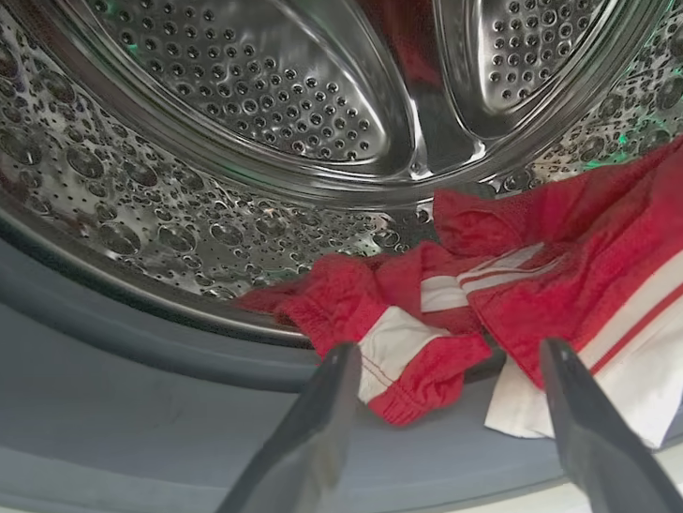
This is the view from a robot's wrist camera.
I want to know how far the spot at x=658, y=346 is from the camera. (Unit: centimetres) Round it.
I'd say 13 cm.
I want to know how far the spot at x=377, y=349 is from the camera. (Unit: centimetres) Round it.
I'd say 18 cm.
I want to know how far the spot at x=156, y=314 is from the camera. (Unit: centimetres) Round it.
I'd say 19 cm.
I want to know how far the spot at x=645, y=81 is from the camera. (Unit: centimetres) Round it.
I'd say 32 cm.
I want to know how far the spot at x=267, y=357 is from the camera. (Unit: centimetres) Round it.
I'd say 20 cm.
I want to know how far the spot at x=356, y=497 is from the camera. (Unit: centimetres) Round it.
I'd say 16 cm.
